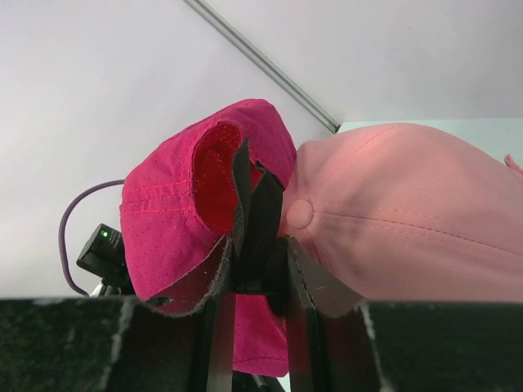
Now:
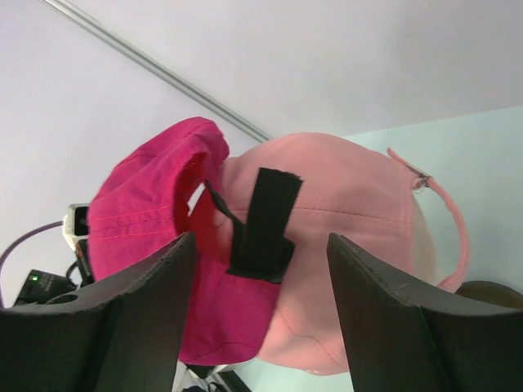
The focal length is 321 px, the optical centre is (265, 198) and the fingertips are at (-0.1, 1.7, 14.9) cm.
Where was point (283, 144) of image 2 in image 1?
[387, 137]
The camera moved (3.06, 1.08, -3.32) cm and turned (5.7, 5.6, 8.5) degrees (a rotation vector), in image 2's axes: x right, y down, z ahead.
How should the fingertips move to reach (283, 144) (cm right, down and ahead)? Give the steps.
Same point in image 1: (387, 137)
Lens distortion: small
Without the rotation = (387, 137) rotated by (-5.7, -5.6, -8.5) degrees = (343, 157)
Disparity in x = 343 − 283 = 60 px
Pixels from centre = 343 − 265 = 78 px
Depth = (focal length × move right − pixels from centre × move ahead) / disparity = (321 × 3.06 − 78 × (-3.32)) / 60 = (982.26 − (-258.96)) / 60 = 1241.22 / 60 = 20.7 cm
Right of the camera = (x − centre x) × depth / focal length = (283 − 265) × 20.7 / 321 = 1.2 cm
Down from the camera = (y − centre y) × depth / focal length = (144 − 198) × 20.7 / 321 = -3.5 cm
From the fingertips = (right, down, depth) − fingertips = (1.2, -3.5, 20.7) − (-0.1, 1.7, 14.9) = (1.3, -5.2, 5.8) cm
Between the fingers? no
